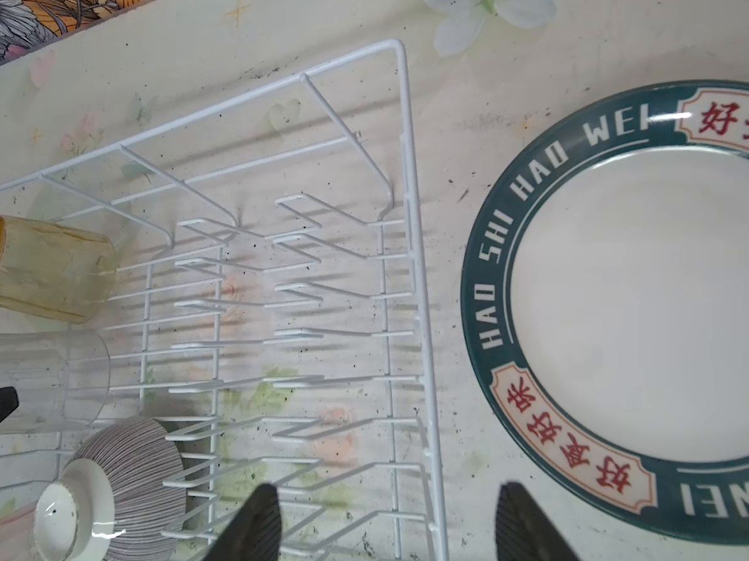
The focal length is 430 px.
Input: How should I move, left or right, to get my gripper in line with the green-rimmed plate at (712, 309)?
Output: right
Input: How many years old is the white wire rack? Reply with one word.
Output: Unknown
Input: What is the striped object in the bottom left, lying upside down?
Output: A striped bowl
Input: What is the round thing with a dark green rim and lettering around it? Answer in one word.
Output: Plate
